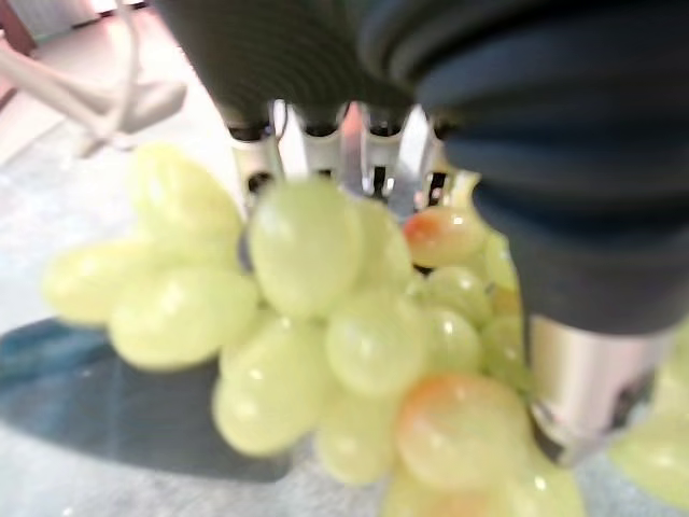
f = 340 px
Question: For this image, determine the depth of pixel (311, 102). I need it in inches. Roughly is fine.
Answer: 3

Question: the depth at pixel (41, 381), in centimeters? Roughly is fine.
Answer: 16

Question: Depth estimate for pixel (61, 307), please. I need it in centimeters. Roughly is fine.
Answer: 9

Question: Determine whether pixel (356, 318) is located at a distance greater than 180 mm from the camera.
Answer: No.

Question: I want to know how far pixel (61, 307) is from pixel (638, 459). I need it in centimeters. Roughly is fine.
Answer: 17

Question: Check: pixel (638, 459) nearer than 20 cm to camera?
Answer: Yes.

